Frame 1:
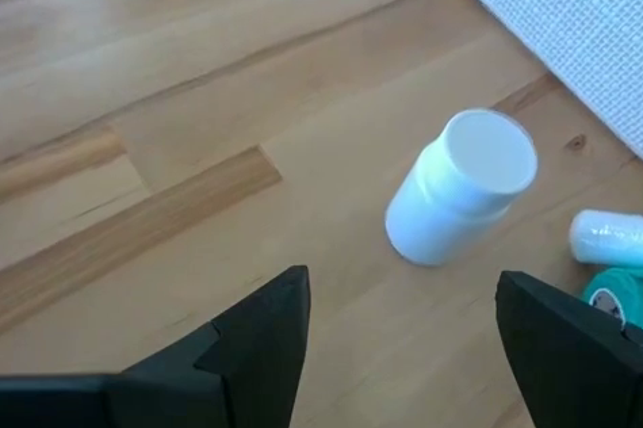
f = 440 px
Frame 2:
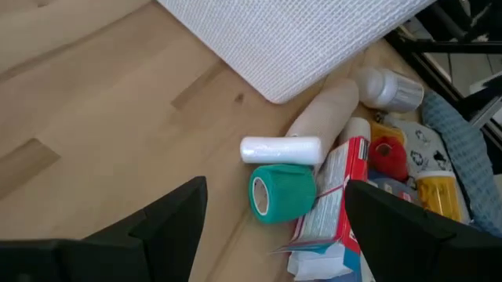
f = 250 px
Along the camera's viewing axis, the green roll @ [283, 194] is 21.7 centimeters out.
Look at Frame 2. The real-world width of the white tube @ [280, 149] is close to 2.4 centimeters.
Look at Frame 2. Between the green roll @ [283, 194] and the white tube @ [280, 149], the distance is 4.2 centimeters.
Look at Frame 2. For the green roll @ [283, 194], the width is 6.3 centimeters.
